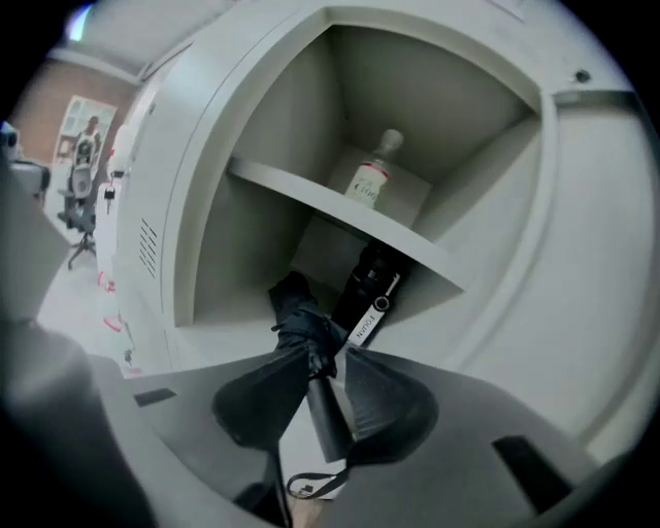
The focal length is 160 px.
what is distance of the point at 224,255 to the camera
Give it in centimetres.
~18.4 centimetres
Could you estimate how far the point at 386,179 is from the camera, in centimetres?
~24.4 centimetres
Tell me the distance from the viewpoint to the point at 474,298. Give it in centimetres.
~10.9 centimetres
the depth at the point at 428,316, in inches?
~6.4 inches
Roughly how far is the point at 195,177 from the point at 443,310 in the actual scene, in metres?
~0.268 metres
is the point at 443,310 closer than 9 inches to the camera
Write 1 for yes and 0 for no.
1
